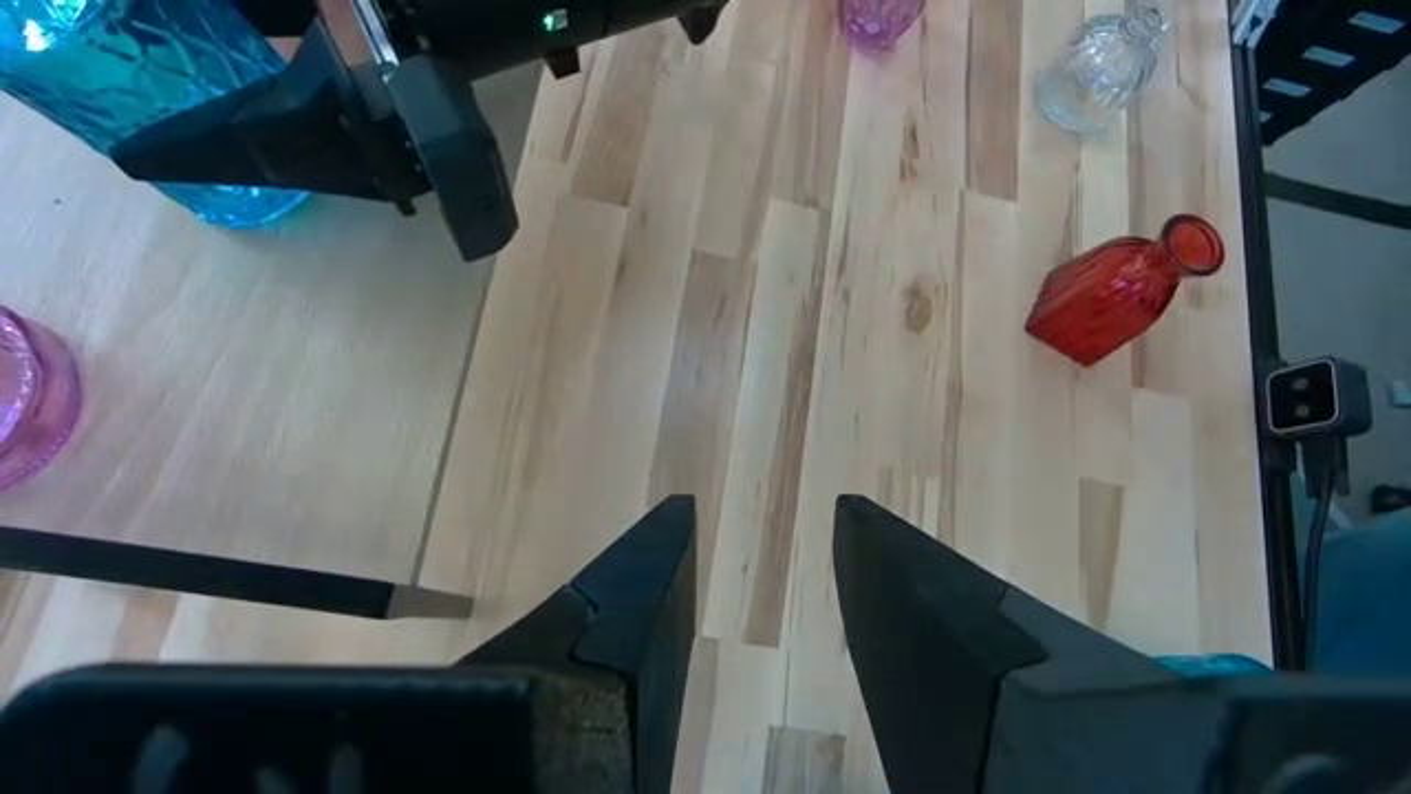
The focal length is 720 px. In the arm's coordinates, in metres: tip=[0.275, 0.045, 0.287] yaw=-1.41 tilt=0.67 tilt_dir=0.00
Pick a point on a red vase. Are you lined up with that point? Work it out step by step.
Red vase: at (1105, 296)
Spot straight below the gripper: (660, 606)
Gap right in the image ≈ 0.262 m
Gap up in the image ≈ 0.178 m
Image right, in the arm's axes = (cos(yaw), sin(yaw)) = (cos(-1.41), sin(-1.41)) = (0.160, -0.987)
Image up, in the arm's axes = (-sin(yaw), cos(yaw)) = (0.987, 0.160)
Move = gap right × image right + gap up × image up = 0.262 × (0.160, -0.987) + 0.178 × (0.987, 0.160) = (0.218, -0.230) m
Goal = tip + move = (0.275, 0.045) + (0.218, -0.230) = (0.493, -0.185) m
Length of the move = √(0.218² + (-0.230)²) = 0.317 m
Lined up (within 0.02 m)? 0.317 ≥ 0.02, so no
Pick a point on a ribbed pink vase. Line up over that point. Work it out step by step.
Ribbed pink vase: at (40, 395)
Spot straight below the gripper: (660, 606)
Gap right in the image ≈ -0.209 m
Gap up in the image ≈ 0.056 m
Image right, in the arm's axes = (cos(yaw), sin(yaw)) = (cos(-1.41), sin(-1.41)) = (0.160, -0.987)
Image up, in the arm's axes = (-sin(yaw), cos(yaw)) = (0.987, 0.160)
Move = gap right × image right + gap up × image up = -0.209 × (0.160, -0.987) + 0.056 × (0.987, 0.160) = (0.022, 0.215) m
Goal = tip + move = (0.275, 0.045) + (0.022, 0.215) = (0.297, 0.260) m
Length of the move = √(0.022² + 0.215²) = 0.216 m
Lined up before moving (within 0.02 m)? 0.216 ≥ 0.02, so no
